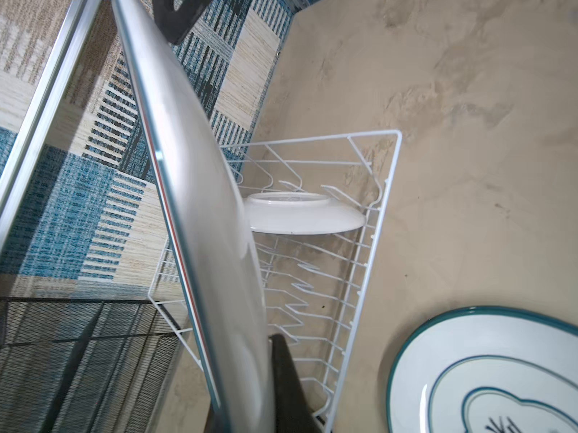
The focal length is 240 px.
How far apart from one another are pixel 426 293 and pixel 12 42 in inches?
26.09

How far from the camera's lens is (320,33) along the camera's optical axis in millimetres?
544

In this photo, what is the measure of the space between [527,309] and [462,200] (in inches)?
4.46

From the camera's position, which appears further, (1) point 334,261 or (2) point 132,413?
(2) point 132,413

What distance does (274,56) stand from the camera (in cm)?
65.8

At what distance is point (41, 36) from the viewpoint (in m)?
0.34

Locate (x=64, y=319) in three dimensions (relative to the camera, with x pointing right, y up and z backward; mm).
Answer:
(-419, -180, -418)

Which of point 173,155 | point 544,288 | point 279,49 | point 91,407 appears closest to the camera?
point 173,155

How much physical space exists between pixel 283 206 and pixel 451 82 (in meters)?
0.28

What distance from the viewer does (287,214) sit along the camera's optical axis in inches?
10.07

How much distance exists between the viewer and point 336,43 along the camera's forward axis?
50.4 centimetres

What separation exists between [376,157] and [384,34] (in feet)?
0.72

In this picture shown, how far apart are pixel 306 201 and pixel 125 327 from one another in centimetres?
48.8

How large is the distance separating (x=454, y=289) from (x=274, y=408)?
28.9 centimetres

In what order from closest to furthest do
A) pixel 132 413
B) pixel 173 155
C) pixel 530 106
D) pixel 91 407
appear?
pixel 173 155 < pixel 530 106 < pixel 91 407 < pixel 132 413

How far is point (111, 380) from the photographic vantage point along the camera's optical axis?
49.9 cm

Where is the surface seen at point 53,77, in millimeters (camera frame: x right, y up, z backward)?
(-355, 197, -325)

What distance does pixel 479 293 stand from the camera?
0.27 metres

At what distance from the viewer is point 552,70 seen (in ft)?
0.93

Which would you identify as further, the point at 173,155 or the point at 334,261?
the point at 334,261

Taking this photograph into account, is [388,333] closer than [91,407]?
Yes

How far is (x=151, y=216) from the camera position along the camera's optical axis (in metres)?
0.51

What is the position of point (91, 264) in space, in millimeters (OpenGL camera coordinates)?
(-397, -91, -454)
